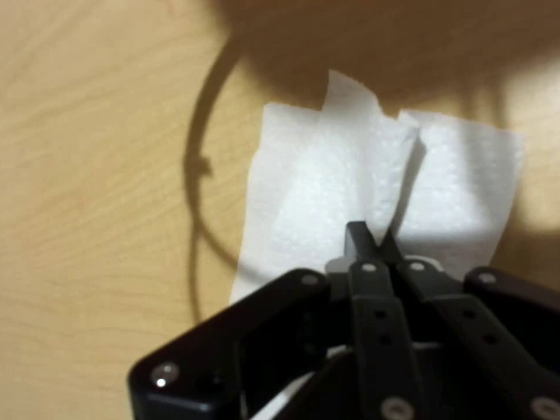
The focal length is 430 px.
i need the depth for point (x=552, y=20)
(Unit: cm) Answer in JSON.
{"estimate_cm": 13.8}
between point (x=263, y=35) and point (x=94, y=359) which is further from camera
Answer in JSON.
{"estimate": "point (x=94, y=359)"}
Find out if point (x=454, y=292) is farther than 7.3 cm from the camera
Answer in JSON.
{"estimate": true}
